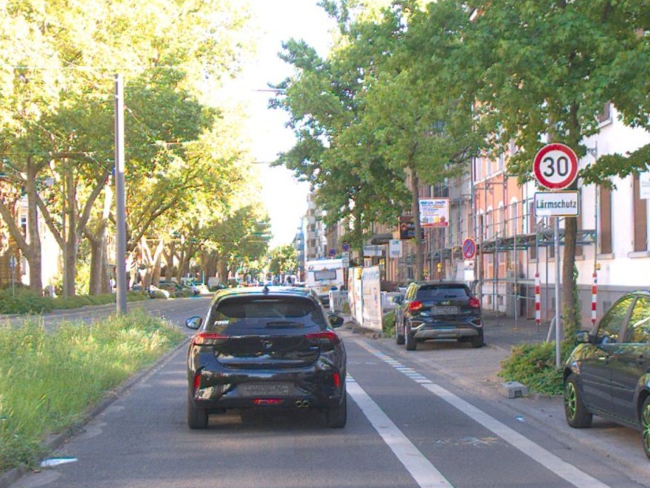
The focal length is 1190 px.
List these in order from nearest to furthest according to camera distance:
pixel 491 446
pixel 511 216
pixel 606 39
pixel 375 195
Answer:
pixel 491 446 → pixel 606 39 → pixel 511 216 → pixel 375 195

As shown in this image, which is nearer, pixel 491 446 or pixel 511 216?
pixel 491 446

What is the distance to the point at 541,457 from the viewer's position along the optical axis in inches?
417

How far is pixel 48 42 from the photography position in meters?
62.1

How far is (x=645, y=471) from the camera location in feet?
33.0

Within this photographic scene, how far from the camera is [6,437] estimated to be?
9.11 meters

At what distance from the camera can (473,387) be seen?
18.1 metres

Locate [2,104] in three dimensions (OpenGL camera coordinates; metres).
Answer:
(-16.58, 6.84, -61.09)

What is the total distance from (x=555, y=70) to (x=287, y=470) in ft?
26.2

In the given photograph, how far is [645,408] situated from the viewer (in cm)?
1076

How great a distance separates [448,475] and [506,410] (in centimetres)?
512

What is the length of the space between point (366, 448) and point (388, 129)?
21023mm

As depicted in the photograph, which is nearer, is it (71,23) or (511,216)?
(511,216)

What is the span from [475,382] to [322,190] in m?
34.5

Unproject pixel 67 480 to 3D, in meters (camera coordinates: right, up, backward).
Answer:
(-2.00, -1.74, -9.16)

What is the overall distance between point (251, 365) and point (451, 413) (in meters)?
3.29

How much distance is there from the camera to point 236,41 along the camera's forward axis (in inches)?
3100

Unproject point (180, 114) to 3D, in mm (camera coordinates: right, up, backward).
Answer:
(-7858, 6658, -64695)

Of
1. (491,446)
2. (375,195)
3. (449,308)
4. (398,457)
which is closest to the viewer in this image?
(398,457)

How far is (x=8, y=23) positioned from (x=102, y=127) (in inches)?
308

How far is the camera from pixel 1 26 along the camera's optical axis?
58958mm

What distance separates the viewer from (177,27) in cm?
6665
